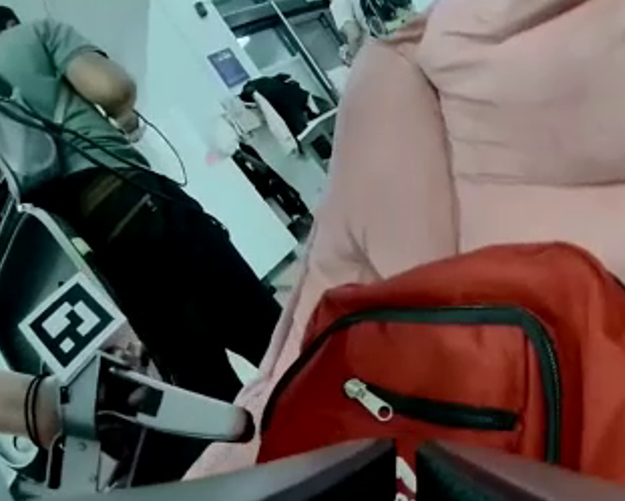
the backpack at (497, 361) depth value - 16cm
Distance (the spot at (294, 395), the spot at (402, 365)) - 10cm
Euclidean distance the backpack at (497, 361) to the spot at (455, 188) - 23cm
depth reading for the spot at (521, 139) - 23cm
